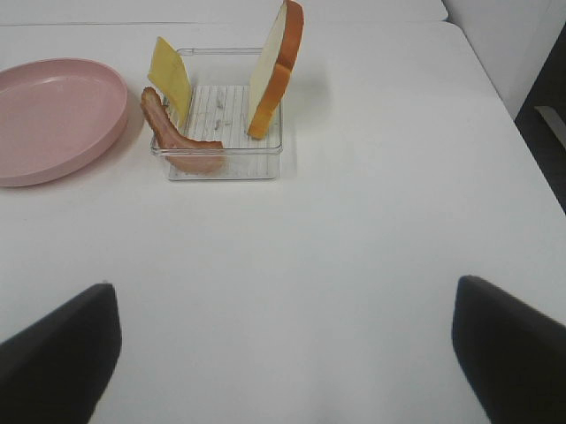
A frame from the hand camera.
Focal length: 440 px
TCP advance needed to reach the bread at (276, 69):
35.8 centimeters
